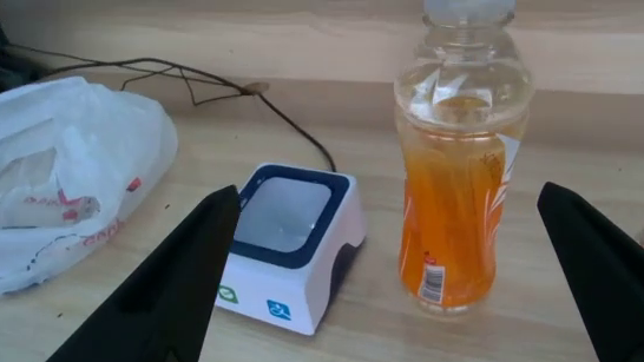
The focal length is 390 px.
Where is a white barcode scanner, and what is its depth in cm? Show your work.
Pixel: (301, 225)
Endpoints: (278, 326), (311, 170)
Size in pixels = sqrt((311 - 278)**2 + (326 - 170)**2) = 159 px
Real size ~ 12.4 cm
Depth = focal length * real size / size in pixels = 390 * 12.4 / 159 = 30.4 cm
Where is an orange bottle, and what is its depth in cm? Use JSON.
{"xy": [464, 92], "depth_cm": 17.4}
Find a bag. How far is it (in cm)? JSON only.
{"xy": [84, 137], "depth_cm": 35.6}
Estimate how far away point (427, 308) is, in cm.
29.4
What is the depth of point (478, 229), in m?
0.229
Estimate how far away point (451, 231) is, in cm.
22.7
